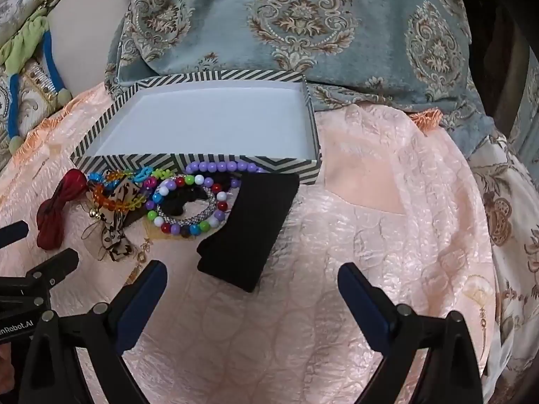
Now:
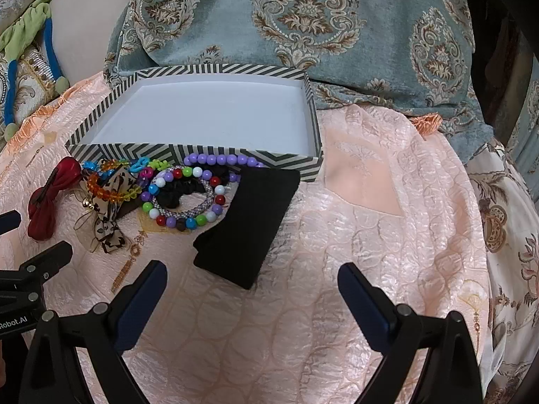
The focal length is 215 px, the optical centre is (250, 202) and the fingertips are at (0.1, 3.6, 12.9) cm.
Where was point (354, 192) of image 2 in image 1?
[355, 192]
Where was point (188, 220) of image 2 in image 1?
[192, 226]
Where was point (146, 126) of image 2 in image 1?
[149, 135]
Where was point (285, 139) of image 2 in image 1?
[284, 142]
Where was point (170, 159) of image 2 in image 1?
[172, 168]
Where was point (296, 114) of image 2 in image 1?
[295, 117]
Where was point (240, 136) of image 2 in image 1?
[239, 143]
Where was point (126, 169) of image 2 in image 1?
[130, 179]
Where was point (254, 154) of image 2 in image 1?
[253, 160]
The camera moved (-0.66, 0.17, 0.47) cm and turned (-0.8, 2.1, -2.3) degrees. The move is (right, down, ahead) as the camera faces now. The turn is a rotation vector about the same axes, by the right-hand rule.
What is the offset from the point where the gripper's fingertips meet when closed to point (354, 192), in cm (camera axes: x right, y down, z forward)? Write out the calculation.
In image 1: (355, 192)
Lens distortion: small
Corrected for the turn = (355, 192) rotated by (0.8, -2.1, 2.3) degrees = (346, 193)
Shift in x = 346 − 354 = -8 px, too small to triangulate
Estimated depth ≈ 21.6 cm
Right of the camera ≈ 11.4 cm
Down from the camera ≈ -1.1 cm
From the fingertips = (right, down, depth) − fingertips = (11.4, -1.1, 21.6) − (0.1, 3.6, 12.9) = (11.3, -4.7, 8.7) cm
Is that point where the fingertips would close? no
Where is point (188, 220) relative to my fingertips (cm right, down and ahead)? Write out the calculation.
In image 1: (192, 226)
Lens distortion: small
Corrected for the turn = (192, 226) rotated by (0.8, -2.1, 2.3) degrees = (183, 221)
Shift in x = 183 − 188 = -5 px, too small to triangulate
Estimated depth ≈ 17.9 cm
Right of the camera = (x − centre x) × depth / focal length = (188 − 250) × 17.9 / 215 = -5.2 cm
Down from the camera = (y − centre y) × depth / focal length = (220 − 202) × 17.9 / 215 = 1.5 cm
From the fingertips = (right, down, depth) − fingertips = (-5.2, 1.5, 17.9) − (0.1, 3.6, 12.9) = (-5.3, -2.1, 5.0) cm
Is that point where the fingertips would close? no
